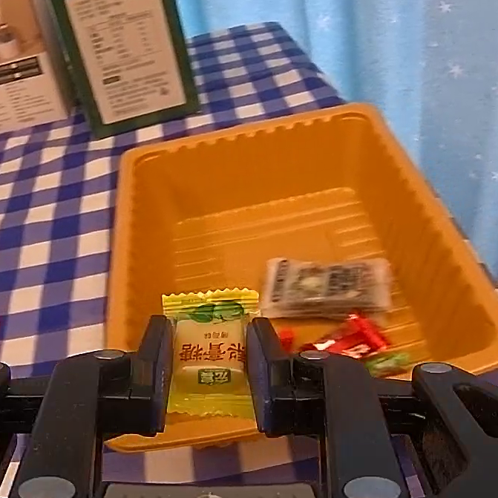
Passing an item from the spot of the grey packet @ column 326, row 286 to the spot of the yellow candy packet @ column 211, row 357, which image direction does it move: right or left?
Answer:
left
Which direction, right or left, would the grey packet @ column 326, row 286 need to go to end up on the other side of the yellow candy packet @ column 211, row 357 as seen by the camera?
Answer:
left
